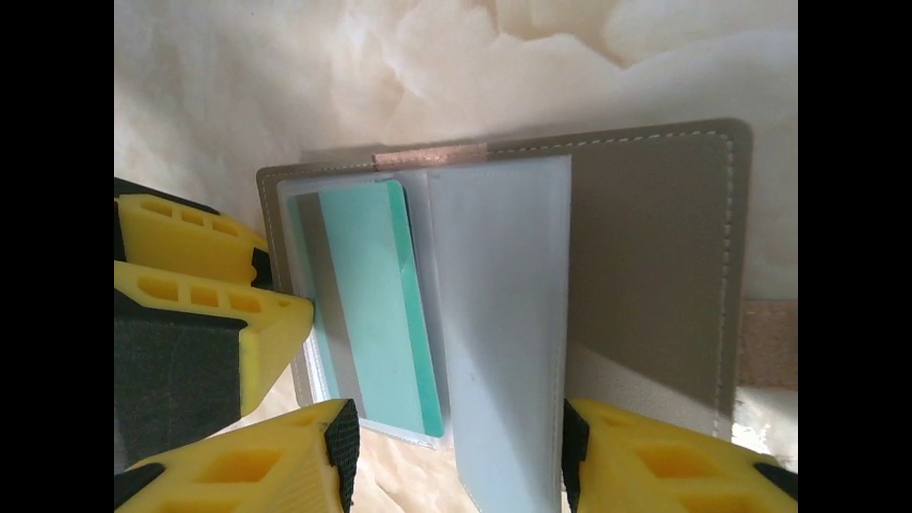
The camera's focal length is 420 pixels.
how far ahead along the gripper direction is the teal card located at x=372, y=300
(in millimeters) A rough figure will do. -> That'd be 53 millimeters.
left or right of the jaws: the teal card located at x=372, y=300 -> Looks like left.
